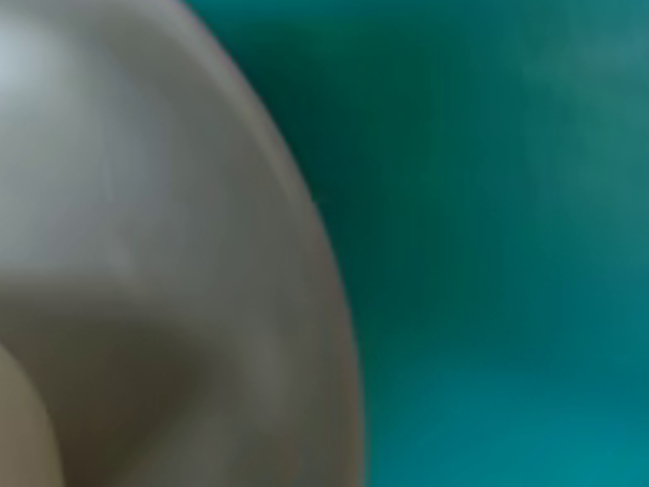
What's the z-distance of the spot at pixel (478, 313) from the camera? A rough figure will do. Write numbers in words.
One hundred forty-five millimetres.
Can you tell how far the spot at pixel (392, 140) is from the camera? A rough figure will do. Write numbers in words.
One hundred forty-four millimetres.
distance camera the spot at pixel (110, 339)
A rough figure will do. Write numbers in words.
One hundred forty-eight millimetres.
